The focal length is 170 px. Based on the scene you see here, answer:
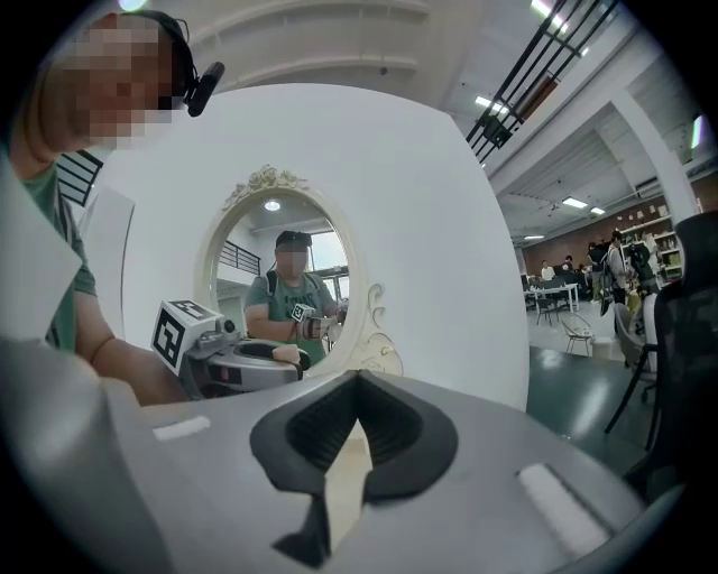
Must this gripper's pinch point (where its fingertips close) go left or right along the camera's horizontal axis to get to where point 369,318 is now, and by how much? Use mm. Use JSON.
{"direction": "right", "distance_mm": 38}

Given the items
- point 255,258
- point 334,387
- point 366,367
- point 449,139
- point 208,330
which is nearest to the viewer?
point 334,387

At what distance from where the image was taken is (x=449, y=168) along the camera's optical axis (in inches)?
21.19

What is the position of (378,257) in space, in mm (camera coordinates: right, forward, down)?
(57, 459, -82)

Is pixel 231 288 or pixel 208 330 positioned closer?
pixel 208 330

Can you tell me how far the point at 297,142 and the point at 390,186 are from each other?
1.239 feet

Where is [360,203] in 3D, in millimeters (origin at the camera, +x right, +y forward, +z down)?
(8, 472, -249)

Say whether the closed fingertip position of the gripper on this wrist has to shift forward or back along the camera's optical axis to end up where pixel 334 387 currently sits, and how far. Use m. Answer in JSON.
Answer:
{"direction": "back", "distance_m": 0.020}

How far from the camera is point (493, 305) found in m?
0.49

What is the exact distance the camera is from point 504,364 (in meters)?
0.47

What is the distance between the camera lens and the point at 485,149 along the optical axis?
1863 mm

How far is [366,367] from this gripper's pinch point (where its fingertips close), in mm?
359

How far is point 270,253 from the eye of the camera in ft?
1.60

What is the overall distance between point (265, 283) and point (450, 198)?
680mm

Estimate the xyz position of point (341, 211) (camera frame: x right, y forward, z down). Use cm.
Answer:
(-4.7, 46.3, -21.9)

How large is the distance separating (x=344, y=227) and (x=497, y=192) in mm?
2761

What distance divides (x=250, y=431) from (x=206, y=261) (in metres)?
0.60

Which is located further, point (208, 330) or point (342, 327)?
point (342, 327)

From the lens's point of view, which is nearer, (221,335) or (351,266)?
(221,335)

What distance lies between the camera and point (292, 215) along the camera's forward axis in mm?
497

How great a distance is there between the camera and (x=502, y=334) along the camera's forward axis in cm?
48.5

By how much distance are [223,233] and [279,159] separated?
31.1cm

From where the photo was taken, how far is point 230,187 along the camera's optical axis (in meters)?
0.44

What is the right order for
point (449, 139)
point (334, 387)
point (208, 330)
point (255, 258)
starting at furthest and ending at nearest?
point (449, 139)
point (255, 258)
point (208, 330)
point (334, 387)

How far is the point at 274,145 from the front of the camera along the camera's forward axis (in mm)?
473

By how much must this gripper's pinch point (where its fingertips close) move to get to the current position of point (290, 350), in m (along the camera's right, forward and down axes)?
(-0.077, 0.087, 0.025)

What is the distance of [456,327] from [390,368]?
0.23 m
